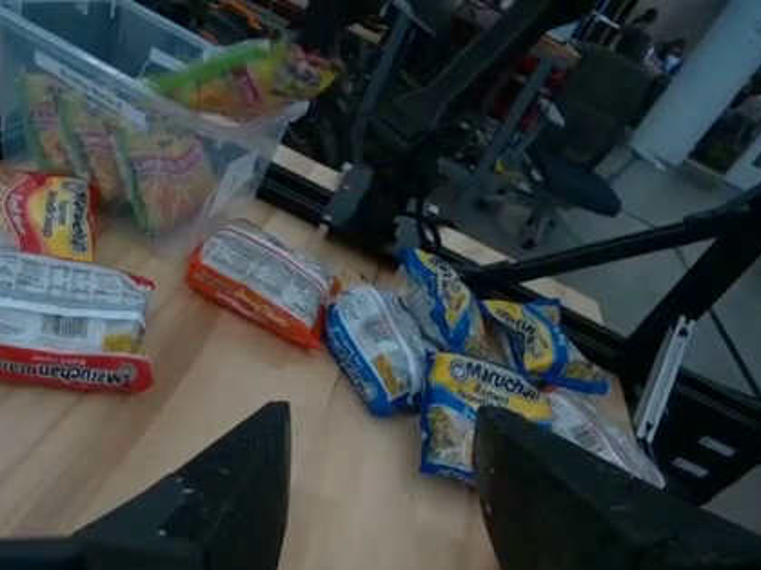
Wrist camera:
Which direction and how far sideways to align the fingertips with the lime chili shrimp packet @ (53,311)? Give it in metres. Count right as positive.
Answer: -0.210
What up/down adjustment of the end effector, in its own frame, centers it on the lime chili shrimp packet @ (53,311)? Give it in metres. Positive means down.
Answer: 0.070
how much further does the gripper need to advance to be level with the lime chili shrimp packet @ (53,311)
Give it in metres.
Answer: 0.293
